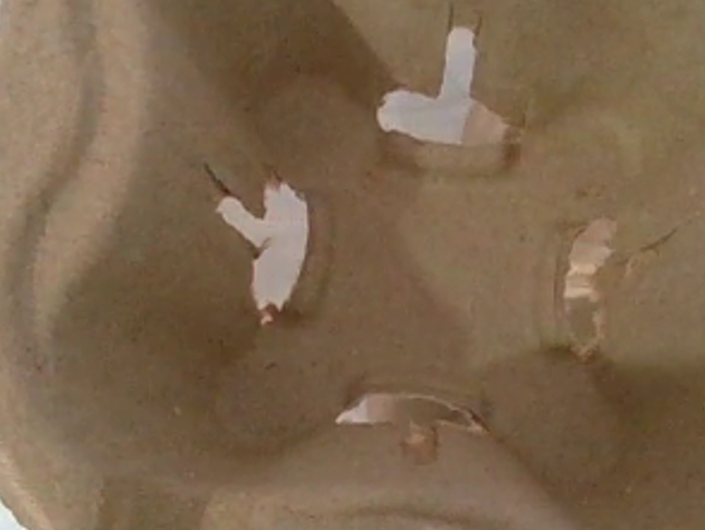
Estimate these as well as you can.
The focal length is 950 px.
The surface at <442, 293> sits 5.5 in from the camera.
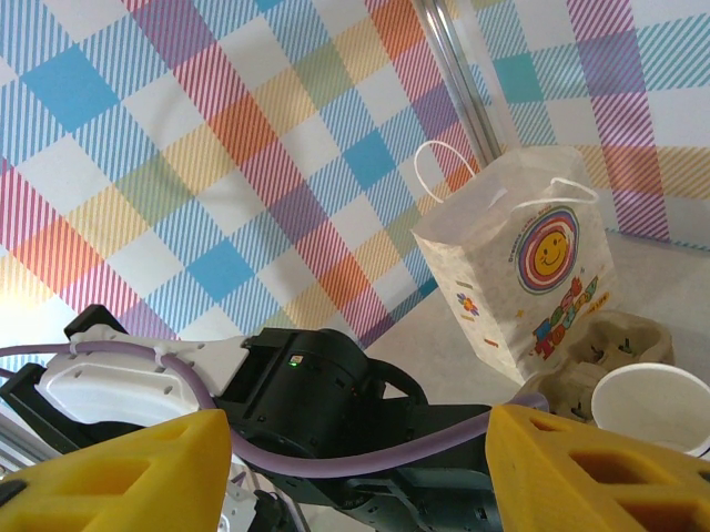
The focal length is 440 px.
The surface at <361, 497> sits 9.2 in from the camera.
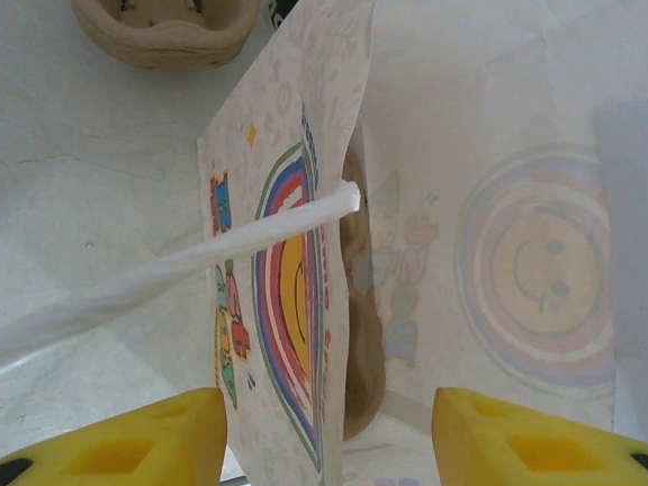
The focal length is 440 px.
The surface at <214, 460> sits 3.4 in from the camera.
